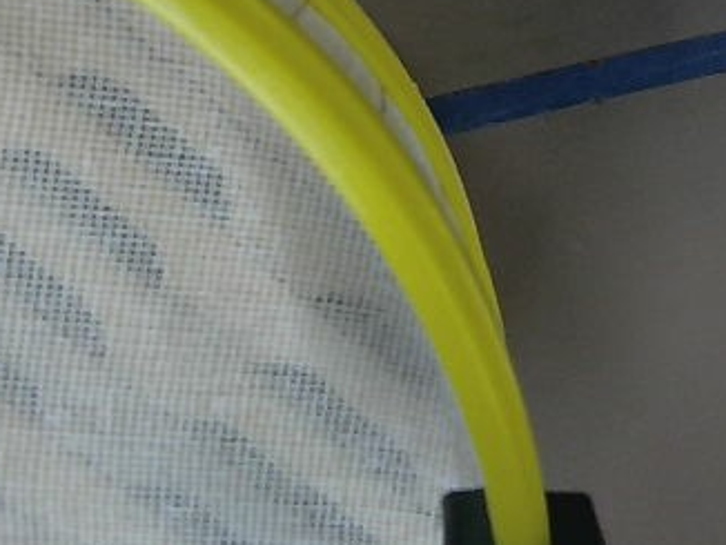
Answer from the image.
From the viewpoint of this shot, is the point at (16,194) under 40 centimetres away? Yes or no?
Yes.
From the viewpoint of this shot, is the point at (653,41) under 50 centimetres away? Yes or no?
Yes.
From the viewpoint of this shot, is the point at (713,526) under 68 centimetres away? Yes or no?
Yes.
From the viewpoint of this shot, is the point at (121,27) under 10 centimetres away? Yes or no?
No.
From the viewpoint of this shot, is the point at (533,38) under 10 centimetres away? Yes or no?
No.
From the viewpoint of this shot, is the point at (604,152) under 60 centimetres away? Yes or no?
Yes.
